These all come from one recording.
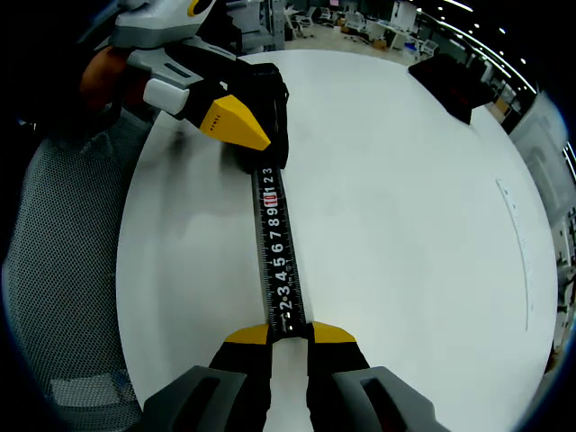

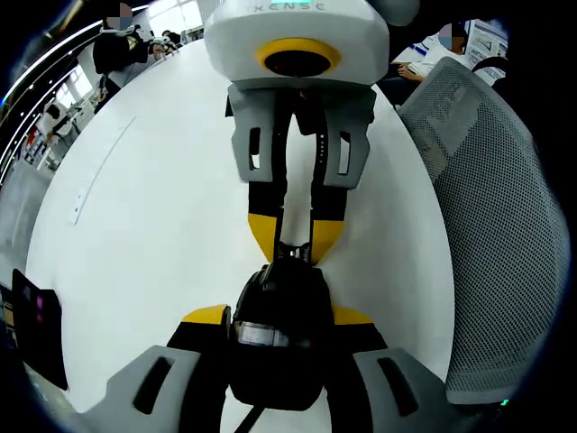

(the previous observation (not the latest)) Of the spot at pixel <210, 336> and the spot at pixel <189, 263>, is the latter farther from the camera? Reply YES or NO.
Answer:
YES
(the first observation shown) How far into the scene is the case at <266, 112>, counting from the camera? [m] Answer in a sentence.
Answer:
It's about 0.130 m away.
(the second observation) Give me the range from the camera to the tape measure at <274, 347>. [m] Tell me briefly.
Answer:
0.064 m or so.
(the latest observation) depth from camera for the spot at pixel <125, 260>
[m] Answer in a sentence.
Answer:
I'd say 0.169 m.
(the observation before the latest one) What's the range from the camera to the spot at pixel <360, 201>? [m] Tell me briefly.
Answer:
Depth: 0.158 m.
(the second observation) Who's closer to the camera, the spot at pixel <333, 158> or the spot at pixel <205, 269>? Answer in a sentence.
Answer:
The nearer one is the spot at pixel <333, 158>.
